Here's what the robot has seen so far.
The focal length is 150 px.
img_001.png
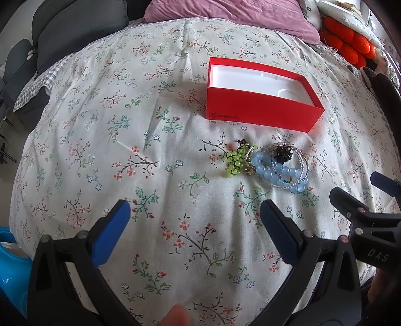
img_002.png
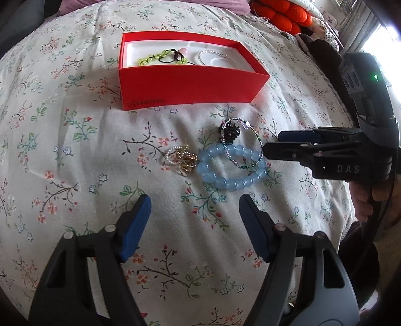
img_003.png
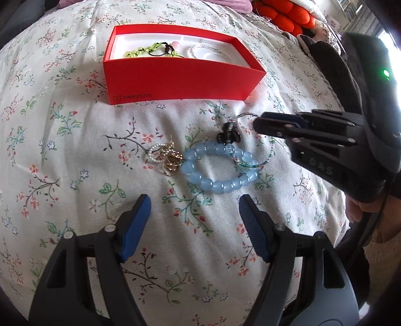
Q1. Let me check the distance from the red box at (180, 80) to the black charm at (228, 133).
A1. 2.9 inches

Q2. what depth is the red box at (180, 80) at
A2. 5.5 inches

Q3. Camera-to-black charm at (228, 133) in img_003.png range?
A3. 6.1 inches

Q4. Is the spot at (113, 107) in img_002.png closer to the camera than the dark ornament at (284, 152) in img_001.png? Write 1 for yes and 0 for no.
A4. 1

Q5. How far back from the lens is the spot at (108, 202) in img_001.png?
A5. 6.2 inches

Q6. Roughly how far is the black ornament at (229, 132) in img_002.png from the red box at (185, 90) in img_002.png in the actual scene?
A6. 2.6 inches

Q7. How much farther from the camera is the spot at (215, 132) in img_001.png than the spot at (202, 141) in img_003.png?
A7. 2.0 inches

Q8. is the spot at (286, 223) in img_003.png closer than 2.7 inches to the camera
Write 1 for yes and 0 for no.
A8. 0

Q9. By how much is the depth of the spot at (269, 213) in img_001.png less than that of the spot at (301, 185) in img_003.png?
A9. 2.9 inches

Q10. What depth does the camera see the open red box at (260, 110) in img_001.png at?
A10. 7.3 inches

